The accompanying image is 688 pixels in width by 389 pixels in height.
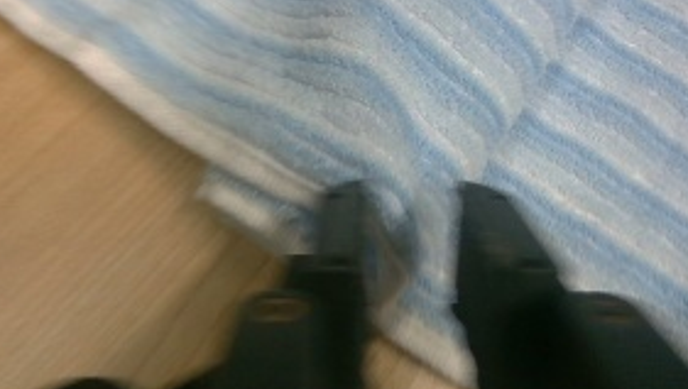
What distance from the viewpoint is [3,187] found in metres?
0.134

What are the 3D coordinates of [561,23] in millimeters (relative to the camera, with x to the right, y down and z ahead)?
(60, -47, 146)

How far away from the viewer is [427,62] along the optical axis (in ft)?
0.404

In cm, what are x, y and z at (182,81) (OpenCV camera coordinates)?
(-3.8, -2.7, 12.8)

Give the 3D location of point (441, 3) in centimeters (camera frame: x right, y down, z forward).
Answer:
(2.4, -4.6, 13.0)

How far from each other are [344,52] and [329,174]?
0.100ft

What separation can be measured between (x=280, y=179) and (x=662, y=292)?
0.094m

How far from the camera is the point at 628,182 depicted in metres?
0.130

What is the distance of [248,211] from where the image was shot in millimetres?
108

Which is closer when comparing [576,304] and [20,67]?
[576,304]

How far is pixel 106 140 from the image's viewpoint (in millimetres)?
139

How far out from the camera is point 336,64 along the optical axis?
118 mm

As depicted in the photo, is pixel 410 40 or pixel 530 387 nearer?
pixel 530 387

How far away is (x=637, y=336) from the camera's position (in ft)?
0.210

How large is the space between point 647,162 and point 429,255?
0.225ft

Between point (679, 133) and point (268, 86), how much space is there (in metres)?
0.110

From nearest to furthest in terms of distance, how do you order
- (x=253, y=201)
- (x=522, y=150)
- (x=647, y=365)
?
(x=647, y=365)
(x=253, y=201)
(x=522, y=150)

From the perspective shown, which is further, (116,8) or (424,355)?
(116,8)

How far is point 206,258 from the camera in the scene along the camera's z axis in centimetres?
13.3

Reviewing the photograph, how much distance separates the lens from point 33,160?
0.137m

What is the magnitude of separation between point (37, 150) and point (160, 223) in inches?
1.45

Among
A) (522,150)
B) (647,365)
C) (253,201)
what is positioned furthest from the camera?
(522,150)
